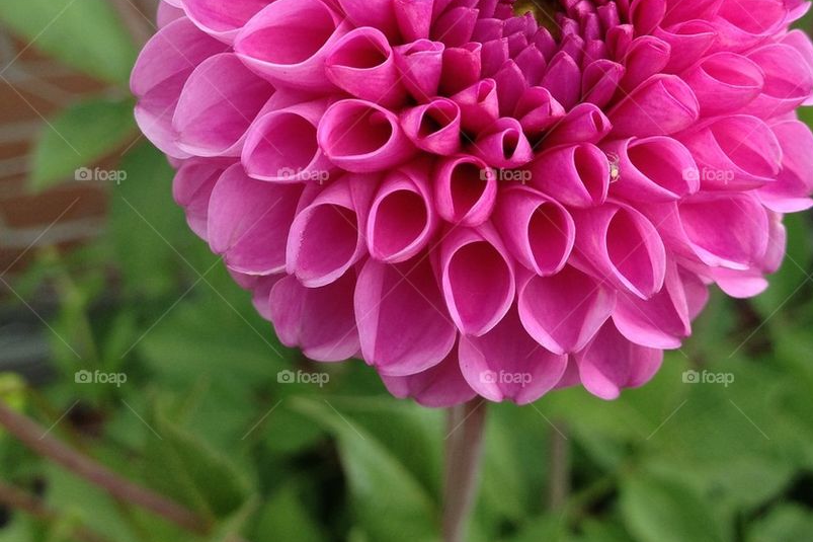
The dahlia petal @ (401, 317) to the pink dahlia flower @ (479, 74), how far? Measure in centimetres. Reply in plain English.
Answer:
3.7 centimeters
Can you estimate how wide the dahlia petal @ (401, 317) actually is? Measure in centimetres. Reply in plain English.
Answer:
I'd estimate 1.6 centimeters.
The pink dahlia flower @ (479, 74) — depth? Measure in centimetres. Reply in plain English.
Answer:
18.6 centimeters, roughly.
